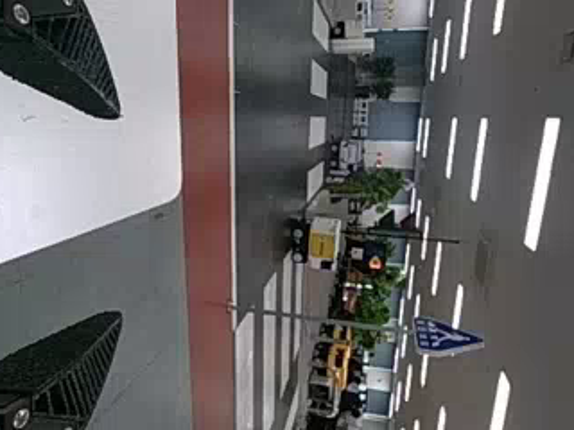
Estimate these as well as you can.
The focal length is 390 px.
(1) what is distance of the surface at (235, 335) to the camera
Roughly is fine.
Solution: 144 inches
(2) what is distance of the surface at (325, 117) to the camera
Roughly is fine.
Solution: 329 inches
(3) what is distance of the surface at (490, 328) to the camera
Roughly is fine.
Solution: 197 inches
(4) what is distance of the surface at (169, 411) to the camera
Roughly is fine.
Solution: 98 inches
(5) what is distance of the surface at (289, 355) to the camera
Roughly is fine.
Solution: 244 inches
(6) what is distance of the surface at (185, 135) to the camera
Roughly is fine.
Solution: 96 inches
